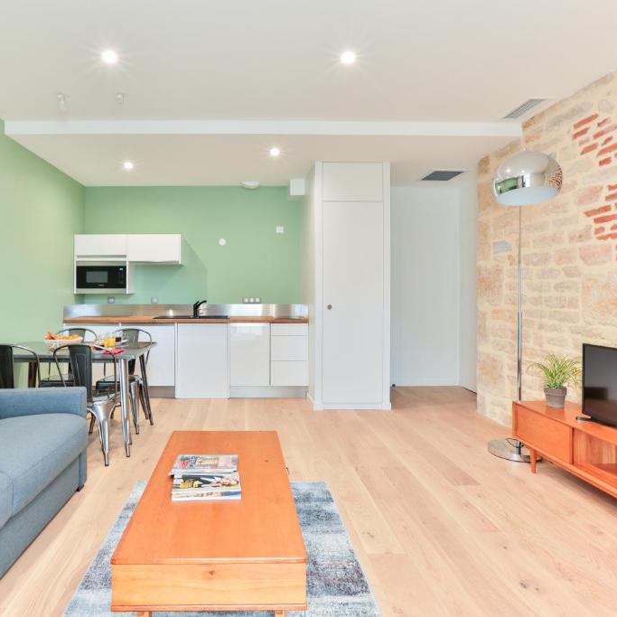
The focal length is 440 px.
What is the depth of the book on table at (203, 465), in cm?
195.6
